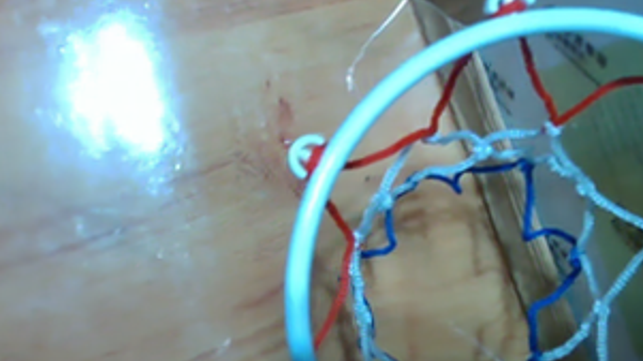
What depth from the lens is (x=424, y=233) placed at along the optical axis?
50.1 centimetres

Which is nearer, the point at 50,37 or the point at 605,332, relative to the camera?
the point at 605,332

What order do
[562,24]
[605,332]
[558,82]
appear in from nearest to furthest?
[562,24] → [558,82] → [605,332]

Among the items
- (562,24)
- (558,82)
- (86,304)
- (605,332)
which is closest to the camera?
(562,24)

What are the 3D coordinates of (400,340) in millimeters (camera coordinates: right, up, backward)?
(40, -81, -497)

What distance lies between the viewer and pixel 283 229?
1.607ft

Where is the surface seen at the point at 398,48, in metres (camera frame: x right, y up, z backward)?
(0.038, 0.067, -0.501)

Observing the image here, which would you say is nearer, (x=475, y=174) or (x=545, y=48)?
(x=545, y=48)

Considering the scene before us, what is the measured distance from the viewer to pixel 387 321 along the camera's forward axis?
19.54 inches

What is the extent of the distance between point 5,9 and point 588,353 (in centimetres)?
32.8

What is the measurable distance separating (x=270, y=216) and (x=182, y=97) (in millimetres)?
75

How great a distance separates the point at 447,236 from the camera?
50.2cm

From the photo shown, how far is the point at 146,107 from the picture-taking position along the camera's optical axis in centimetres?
48.1

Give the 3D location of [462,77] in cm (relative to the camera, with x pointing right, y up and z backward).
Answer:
(6.7, 4.9, -48.4)

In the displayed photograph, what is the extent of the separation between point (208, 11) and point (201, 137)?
6.3 cm

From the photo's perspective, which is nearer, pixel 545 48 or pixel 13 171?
pixel 545 48

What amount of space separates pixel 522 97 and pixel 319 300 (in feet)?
0.457

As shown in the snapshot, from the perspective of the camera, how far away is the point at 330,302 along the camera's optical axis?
49.3 centimetres

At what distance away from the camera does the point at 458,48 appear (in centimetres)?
25.4

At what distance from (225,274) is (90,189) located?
0.080 meters

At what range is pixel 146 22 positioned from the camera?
482 millimetres

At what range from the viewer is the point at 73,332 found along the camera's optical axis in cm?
47.2

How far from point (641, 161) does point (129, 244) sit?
239mm
